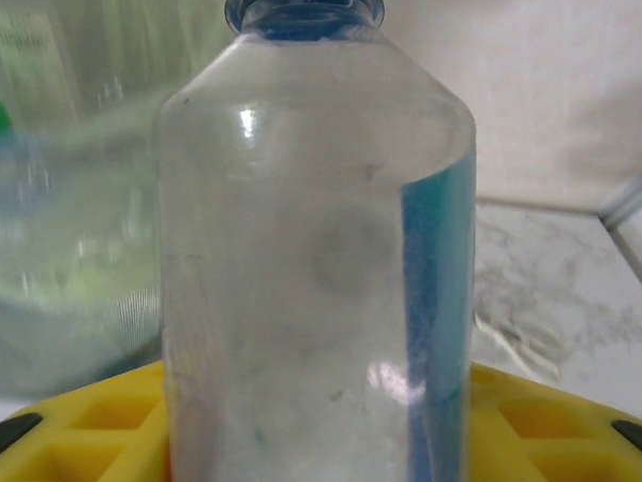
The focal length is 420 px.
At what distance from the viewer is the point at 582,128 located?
0.594 meters

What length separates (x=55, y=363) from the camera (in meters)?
0.292

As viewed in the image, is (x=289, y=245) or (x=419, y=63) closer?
(x=289, y=245)

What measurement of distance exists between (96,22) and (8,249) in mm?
230

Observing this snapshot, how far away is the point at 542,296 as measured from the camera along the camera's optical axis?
1.922 feet

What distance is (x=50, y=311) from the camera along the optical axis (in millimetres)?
236

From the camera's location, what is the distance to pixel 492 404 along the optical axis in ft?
0.229

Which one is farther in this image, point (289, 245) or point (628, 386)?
point (628, 386)

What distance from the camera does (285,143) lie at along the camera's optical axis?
63mm

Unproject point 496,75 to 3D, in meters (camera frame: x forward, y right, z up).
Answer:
(0.504, 0.212, 0.199)

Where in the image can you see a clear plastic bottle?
[303, 257]

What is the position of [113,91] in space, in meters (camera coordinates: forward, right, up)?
(0.353, -0.176, 0.126)

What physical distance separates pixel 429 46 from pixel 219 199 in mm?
470

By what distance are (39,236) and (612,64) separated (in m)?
0.625

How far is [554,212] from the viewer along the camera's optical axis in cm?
72.3

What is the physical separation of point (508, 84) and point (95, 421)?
56.8 centimetres

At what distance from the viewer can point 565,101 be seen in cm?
55.0
